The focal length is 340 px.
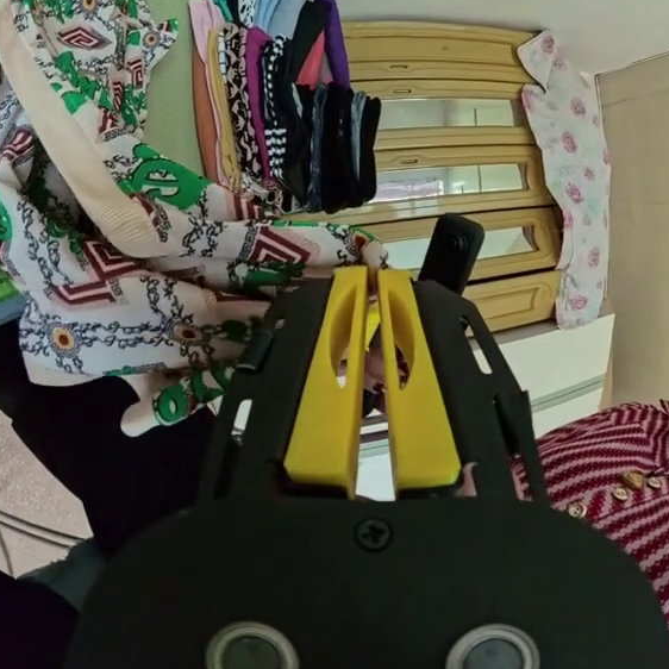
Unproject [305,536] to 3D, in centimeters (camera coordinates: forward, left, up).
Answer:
(5.4, 0.6, -3.5)

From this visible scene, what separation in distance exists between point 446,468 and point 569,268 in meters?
2.087

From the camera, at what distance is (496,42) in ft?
3.870

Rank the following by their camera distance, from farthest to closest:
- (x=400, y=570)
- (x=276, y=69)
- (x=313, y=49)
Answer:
(x=313, y=49) → (x=276, y=69) → (x=400, y=570)

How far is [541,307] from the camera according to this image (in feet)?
5.679

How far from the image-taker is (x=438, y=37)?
1.199m

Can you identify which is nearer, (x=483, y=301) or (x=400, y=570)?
(x=400, y=570)

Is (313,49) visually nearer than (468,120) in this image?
Yes

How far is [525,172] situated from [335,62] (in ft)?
3.861

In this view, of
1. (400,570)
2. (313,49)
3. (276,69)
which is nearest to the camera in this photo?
(400,570)

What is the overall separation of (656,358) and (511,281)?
171.7cm

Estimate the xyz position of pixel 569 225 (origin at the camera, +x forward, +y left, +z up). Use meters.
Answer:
(1.491, -1.300, 0.572)

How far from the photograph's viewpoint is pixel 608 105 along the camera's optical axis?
1658mm

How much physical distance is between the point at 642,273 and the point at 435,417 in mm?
3050

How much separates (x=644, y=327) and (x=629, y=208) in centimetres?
99.7

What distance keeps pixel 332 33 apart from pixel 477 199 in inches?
42.05

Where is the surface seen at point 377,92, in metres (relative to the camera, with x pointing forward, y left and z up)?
(1.311, -0.182, 1.142)

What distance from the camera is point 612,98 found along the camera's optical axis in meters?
1.593

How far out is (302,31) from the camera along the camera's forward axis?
0.820m

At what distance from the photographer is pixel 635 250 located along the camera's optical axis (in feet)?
6.332

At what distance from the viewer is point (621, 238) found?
2.041 m

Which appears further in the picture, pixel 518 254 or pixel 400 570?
pixel 518 254

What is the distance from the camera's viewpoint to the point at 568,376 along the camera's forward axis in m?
1.970
